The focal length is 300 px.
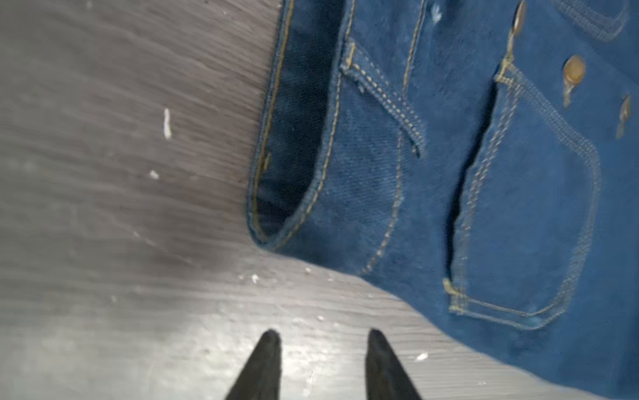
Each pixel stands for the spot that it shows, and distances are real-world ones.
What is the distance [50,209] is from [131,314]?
42mm

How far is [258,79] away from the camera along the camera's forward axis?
116 mm

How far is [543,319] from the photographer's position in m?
0.210

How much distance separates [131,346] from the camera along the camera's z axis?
10.9 centimetres

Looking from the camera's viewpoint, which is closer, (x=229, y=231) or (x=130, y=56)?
(x=130, y=56)

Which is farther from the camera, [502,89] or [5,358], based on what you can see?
[502,89]

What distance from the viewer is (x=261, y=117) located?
0.119 meters

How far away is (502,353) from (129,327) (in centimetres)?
21.0

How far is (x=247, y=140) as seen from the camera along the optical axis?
118mm

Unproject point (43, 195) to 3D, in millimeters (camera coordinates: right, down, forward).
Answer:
(-87, -2, 92)

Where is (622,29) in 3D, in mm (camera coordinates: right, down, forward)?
(222, -117, 214)

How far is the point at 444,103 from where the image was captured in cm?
13.8

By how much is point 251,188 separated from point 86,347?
0.247 feet

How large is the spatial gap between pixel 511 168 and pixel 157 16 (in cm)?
18.2

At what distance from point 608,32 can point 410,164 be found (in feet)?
0.663

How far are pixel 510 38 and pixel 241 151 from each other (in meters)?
0.148

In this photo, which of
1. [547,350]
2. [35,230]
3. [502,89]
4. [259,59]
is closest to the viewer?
[35,230]

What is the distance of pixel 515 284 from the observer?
7.35 inches

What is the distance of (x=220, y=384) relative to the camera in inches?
4.95

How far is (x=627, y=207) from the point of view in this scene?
0.822 feet

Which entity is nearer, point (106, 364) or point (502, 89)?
point (106, 364)

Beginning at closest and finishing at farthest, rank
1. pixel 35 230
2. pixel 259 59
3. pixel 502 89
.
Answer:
pixel 35 230 < pixel 259 59 < pixel 502 89

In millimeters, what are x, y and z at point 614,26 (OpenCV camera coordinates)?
(211, -116, 209)
